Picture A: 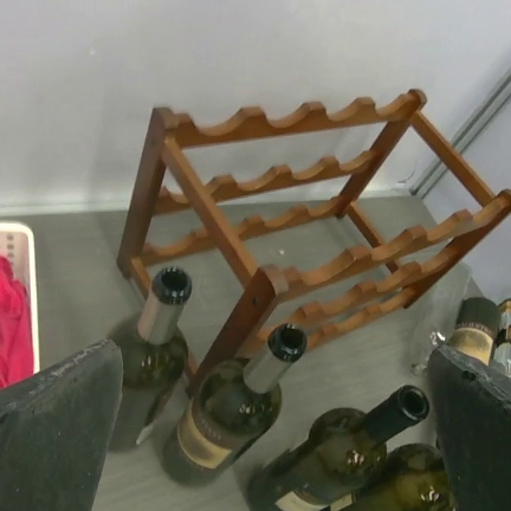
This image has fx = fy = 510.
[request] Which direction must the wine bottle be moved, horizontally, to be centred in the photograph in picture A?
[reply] Right
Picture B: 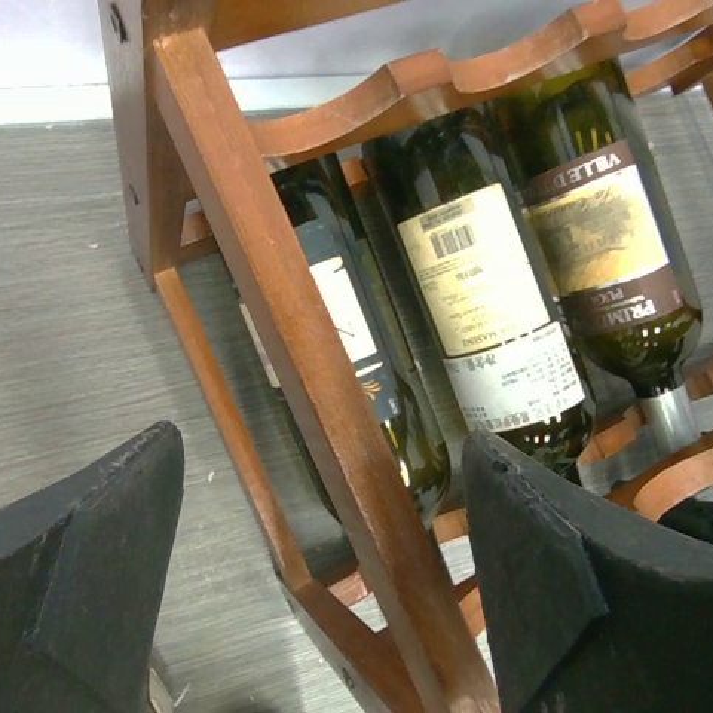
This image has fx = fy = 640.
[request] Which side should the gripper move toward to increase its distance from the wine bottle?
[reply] Left
